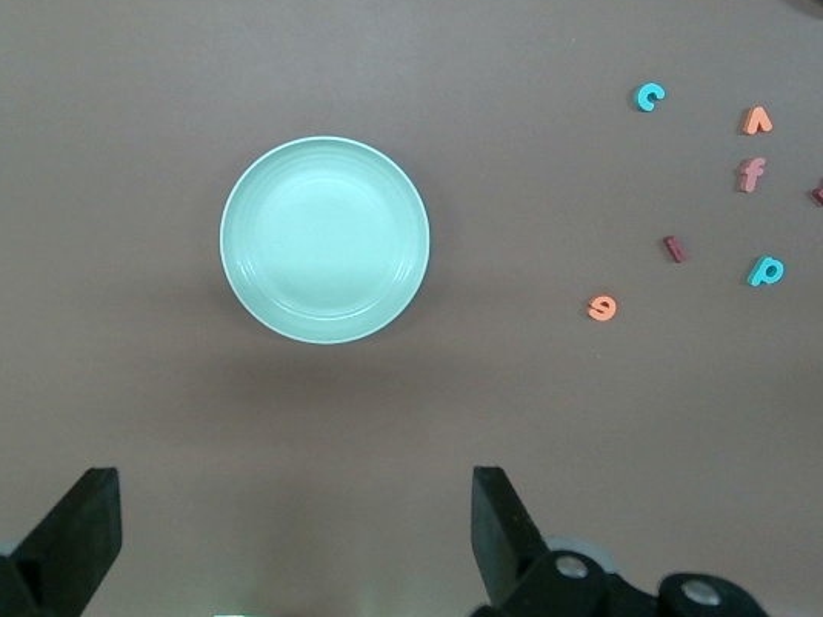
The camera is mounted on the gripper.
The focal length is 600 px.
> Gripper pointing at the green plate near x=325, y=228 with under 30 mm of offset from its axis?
nope
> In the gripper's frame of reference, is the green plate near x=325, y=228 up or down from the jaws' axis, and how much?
up: 51 mm
